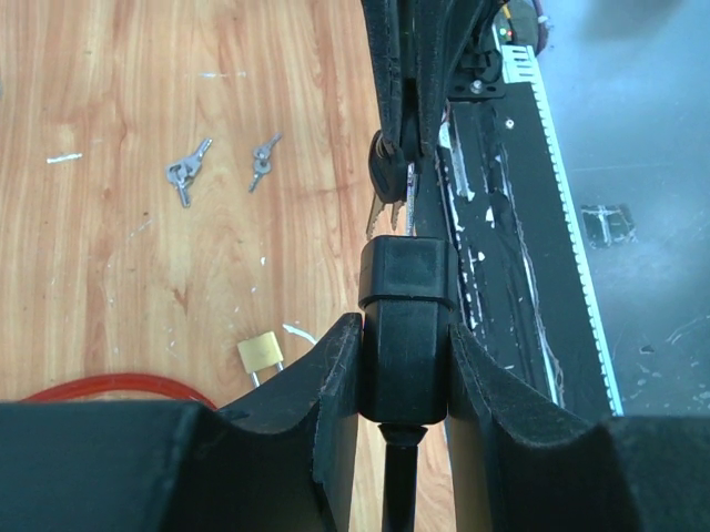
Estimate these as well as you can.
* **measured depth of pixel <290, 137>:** 45.7 centimeters
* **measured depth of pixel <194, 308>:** 40.3 centimeters
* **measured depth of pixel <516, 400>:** 8.2 centimeters
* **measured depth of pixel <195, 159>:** 43.8 centimeters
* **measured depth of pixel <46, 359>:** 38.2 centimeters
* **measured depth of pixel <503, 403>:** 8.1 centimeters
